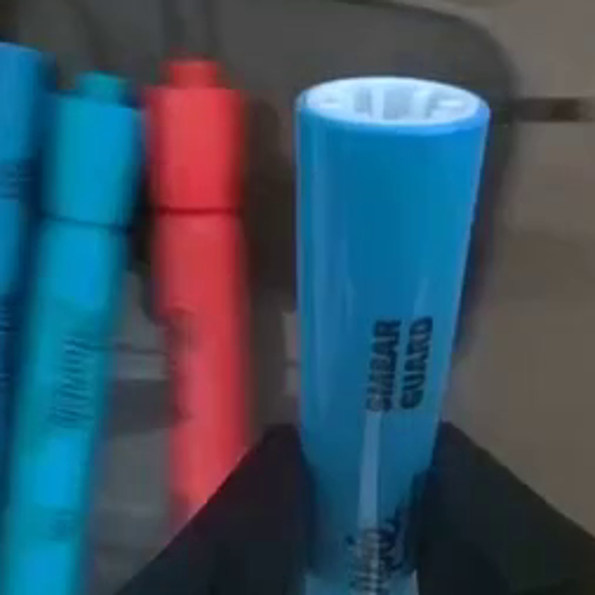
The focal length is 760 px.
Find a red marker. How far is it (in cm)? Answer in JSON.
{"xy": [196, 109], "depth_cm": 15.1}
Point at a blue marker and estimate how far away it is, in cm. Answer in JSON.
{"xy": [97, 125], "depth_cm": 15.0}
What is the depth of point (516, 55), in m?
0.170
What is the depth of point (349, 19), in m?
0.165
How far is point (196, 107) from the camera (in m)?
0.151
